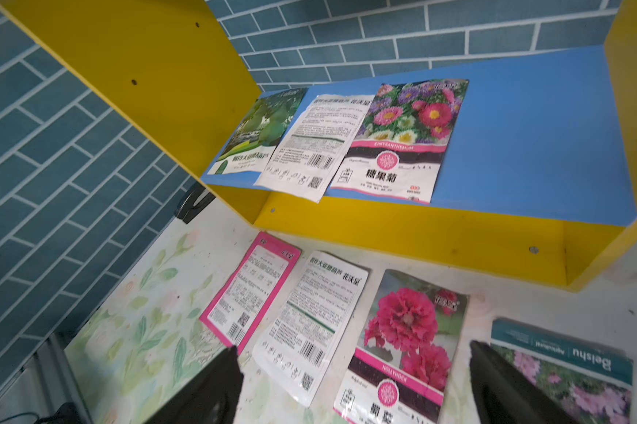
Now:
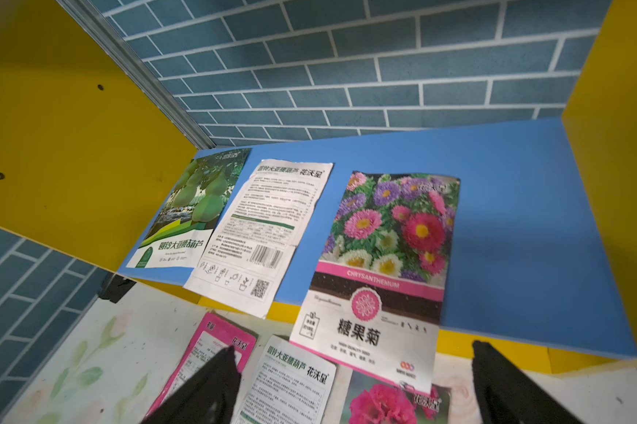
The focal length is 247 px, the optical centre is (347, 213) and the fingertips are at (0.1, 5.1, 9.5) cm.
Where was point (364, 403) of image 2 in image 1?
[391, 301]
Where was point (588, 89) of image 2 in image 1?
[627, 12]
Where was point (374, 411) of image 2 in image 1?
[399, 306]
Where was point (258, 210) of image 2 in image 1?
[314, 130]
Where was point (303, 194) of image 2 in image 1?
[352, 117]
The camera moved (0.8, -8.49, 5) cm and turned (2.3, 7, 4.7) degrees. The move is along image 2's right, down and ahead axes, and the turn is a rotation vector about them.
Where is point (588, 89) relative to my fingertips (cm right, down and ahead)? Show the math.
Match in image 1: (627, 12)
Lens distortion: small, but non-square pixels can throw off triangulation
Estimated depth ≈ 20.0 cm
Right of the camera ≈ 19.5 cm
Down from the camera ≈ -9.5 cm
Offset = (right, down, depth) - fingertips = (19.5, -9.5, 20.0) - (0.1, 5.1, 9.5) = (19.4, -14.6, 10.5) cm
Between the fingers? no
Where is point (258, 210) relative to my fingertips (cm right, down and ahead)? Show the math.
Match in image 1: (314, 130)
Lens distortion: small, but non-square pixels can throw off triangulation
Estimated depth ≈ 29.1 cm
Right of the camera = (x - centre x) * depth / focal length = (258 - 347) * 29.1 / 247 = -10.5 cm
Down from the camera = (y - centre y) * depth / focal length = (210 - 213) * 29.1 / 247 = -0.4 cm
Offset = (right, down, depth) - fingertips = (-10.5, -0.4, 29.1) - (0.1, 5.1, 9.5) = (-10.6, -5.5, 19.6) cm
Between the fingers? no
